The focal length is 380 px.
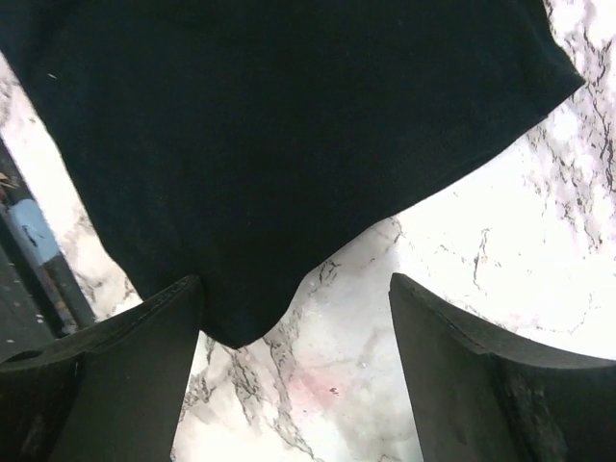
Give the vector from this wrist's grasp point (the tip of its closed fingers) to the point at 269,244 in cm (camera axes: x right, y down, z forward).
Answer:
(-1.2, -1.4, 1.6)

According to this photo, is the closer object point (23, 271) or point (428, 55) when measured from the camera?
point (428, 55)

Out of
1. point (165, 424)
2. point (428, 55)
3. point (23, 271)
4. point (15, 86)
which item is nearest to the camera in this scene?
point (165, 424)

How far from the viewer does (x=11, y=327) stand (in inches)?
7.95

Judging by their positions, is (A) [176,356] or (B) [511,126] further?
(B) [511,126]

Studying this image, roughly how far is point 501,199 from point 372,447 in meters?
0.150

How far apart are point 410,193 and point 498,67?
0.057m

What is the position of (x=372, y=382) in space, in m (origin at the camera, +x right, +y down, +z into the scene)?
(0.032, 0.078, 0.197)

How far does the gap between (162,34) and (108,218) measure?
0.080m

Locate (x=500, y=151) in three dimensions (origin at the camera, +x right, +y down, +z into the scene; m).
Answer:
(0.079, -0.034, 0.157)

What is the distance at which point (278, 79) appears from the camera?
0.145 meters

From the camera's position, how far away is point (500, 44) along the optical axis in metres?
0.140

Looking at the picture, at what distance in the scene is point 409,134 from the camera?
0.491 ft

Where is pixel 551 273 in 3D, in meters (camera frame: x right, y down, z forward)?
(0.112, 0.019, 0.173)

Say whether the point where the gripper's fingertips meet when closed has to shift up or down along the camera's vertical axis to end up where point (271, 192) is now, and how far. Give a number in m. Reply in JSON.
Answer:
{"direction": "up", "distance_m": 0.037}

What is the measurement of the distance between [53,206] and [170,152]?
0.073 metres

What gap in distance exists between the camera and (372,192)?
159mm

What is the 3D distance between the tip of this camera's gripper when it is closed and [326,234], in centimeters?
2.8

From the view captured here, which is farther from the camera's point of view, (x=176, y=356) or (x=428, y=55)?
(x=428, y=55)

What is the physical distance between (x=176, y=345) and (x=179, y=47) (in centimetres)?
11.0

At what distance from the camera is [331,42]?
0.140 m

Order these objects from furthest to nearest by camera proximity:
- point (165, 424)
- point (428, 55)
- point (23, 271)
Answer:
point (23, 271), point (428, 55), point (165, 424)

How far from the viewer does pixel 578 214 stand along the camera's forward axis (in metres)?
0.165

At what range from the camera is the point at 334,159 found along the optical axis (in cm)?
15.4

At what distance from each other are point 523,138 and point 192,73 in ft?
0.448

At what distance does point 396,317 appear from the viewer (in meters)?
0.139

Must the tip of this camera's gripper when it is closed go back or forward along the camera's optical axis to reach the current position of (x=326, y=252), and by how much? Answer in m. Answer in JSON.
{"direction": "forward", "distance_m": 0.022}
